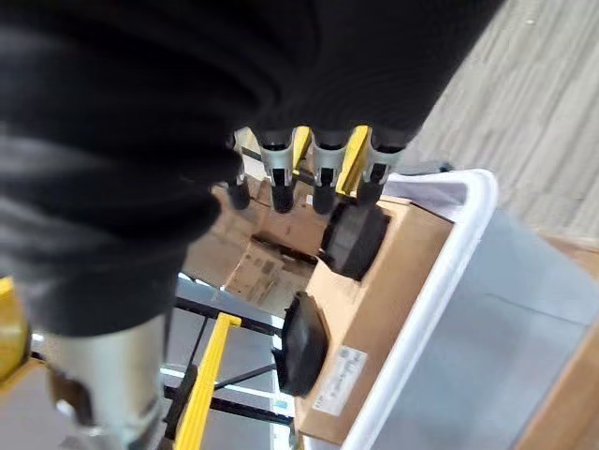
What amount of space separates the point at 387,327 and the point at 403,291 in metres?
0.06

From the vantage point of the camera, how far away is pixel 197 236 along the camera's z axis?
7.9 centimetres

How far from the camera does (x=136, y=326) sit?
8.3cm

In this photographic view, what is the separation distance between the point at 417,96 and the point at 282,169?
8.1 centimetres

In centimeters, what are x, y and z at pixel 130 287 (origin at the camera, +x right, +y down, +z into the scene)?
(-3.9, 1.2, 7.4)

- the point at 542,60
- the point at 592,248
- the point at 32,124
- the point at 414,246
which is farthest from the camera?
the point at 542,60

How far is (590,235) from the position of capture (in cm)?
63.1

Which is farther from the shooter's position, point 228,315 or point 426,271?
point 228,315

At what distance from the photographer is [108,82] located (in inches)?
2.13

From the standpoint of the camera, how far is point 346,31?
63mm

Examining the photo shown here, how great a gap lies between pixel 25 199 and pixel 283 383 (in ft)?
1.68

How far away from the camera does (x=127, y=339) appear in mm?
84

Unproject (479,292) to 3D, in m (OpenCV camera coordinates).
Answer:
(0.261, 0.073, 0.397)

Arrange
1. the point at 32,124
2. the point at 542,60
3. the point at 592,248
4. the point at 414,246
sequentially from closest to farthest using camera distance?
the point at 32,124 < the point at 414,246 < the point at 592,248 < the point at 542,60

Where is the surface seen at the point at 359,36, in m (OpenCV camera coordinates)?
(0.016, -0.044, 0.064)

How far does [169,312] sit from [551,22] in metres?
1.42

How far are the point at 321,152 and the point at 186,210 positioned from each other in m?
0.08

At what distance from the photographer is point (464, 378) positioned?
1.425 feet

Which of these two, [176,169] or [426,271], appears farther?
[426,271]

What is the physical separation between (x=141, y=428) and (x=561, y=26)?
1392 mm

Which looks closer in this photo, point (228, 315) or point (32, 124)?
point (32, 124)

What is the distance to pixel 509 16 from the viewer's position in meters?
1.14

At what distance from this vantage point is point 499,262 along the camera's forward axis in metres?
0.39
